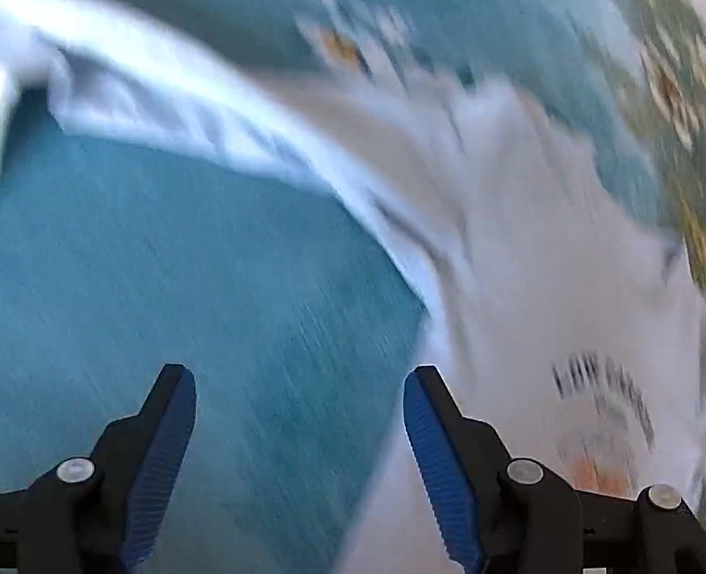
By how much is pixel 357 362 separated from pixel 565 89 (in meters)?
0.360

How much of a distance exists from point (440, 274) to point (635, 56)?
554 millimetres

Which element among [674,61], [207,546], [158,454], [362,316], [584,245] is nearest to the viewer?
[158,454]

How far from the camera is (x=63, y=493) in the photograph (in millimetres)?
64

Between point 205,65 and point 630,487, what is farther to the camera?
point 630,487

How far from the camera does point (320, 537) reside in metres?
0.192

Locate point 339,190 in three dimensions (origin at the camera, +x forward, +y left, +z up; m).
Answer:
(0.231, 0.006, 0.045)

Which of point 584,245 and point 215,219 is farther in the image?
point 584,245

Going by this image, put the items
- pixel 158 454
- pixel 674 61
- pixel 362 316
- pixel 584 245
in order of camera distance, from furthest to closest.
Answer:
pixel 674 61, pixel 584 245, pixel 362 316, pixel 158 454

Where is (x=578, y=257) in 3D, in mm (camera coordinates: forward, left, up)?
(321, -156, 17)

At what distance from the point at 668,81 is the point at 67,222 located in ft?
2.647

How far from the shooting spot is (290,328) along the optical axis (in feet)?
0.691

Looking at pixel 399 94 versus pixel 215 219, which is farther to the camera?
pixel 399 94

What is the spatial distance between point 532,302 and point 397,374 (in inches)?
4.16

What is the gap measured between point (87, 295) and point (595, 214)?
341 millimetres

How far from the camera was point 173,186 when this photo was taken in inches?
7.85

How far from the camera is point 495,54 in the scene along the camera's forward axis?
0.377m

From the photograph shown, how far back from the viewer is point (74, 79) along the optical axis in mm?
167

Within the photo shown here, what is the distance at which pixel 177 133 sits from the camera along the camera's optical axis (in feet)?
0.651

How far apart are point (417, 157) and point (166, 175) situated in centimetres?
13.9

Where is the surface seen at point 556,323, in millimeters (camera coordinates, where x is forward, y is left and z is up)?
(291, -126, -25)

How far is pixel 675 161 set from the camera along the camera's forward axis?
1.759ft

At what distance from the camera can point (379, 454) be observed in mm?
215
